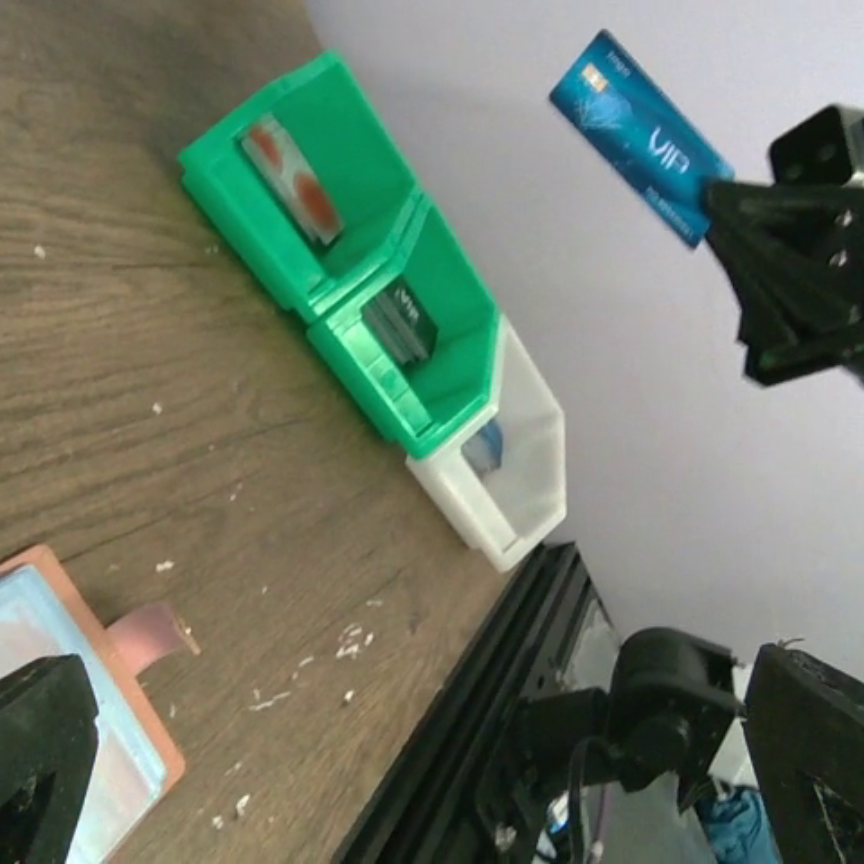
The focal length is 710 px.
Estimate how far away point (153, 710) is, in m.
0.276
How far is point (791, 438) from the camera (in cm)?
69.3
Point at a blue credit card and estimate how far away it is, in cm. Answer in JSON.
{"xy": [607, 94], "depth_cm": 27.9}
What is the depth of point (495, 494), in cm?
60.6
